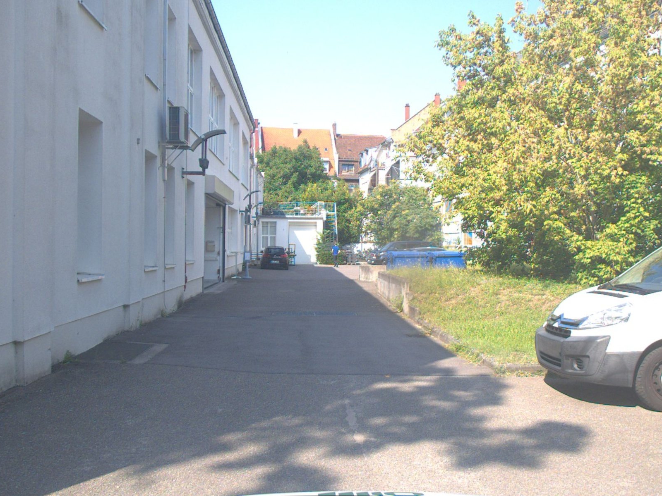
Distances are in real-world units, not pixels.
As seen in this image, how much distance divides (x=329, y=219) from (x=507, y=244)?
52.7 metres

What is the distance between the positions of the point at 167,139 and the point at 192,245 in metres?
5.92

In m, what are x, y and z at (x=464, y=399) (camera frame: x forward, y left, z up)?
(7.12, -1.43, -1.54)

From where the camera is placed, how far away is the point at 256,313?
53.5ft

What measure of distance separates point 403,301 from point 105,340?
27.2ft

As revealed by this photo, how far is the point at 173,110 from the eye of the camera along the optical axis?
1429 cm

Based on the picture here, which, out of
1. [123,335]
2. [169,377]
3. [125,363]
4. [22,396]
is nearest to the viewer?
[22,396]

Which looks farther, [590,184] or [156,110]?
[590,184]

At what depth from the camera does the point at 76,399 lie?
6.71m

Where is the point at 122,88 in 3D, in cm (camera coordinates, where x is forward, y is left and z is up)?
(1133, 354, 258)

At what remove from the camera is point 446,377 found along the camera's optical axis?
836 centimetres

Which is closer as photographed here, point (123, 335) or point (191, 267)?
point (123, 335)

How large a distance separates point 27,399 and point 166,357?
2.66 meters

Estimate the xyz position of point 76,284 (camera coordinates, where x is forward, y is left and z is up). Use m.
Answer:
(9.05, 3.44, -0.47)

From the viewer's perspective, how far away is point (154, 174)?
46.7ft

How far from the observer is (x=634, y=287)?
7221 millimetres

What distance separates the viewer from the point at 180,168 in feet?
55.2

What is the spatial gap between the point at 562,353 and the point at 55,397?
536 centimetres

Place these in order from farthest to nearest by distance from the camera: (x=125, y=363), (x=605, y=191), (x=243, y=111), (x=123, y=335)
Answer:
(x=243, y=111) > (x=605, y=191) > (x=123, y=335) > (x=125, y=363)

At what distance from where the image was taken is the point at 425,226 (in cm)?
6221

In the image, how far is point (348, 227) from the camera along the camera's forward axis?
228 ft

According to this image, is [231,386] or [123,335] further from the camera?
[123,335]

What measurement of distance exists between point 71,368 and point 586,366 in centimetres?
604
